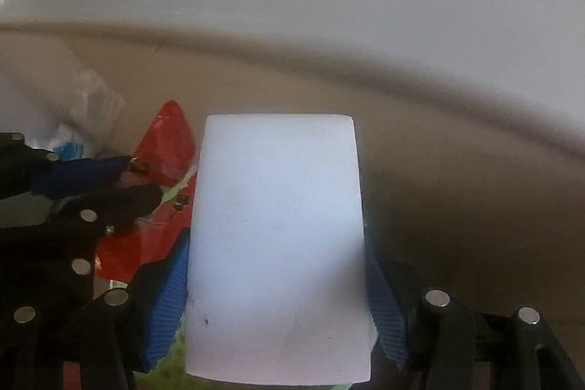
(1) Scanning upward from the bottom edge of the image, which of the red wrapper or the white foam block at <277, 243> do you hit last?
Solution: the red wrapper
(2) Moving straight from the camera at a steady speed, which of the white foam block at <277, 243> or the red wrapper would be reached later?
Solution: the red wrapper
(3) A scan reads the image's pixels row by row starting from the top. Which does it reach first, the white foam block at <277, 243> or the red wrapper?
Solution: the red wrapper
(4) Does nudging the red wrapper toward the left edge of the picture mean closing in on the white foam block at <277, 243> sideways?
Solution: no
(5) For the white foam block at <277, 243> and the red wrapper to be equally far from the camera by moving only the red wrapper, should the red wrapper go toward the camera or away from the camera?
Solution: toward the camera
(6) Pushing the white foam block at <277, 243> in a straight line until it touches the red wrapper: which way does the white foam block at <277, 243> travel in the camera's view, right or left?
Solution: left
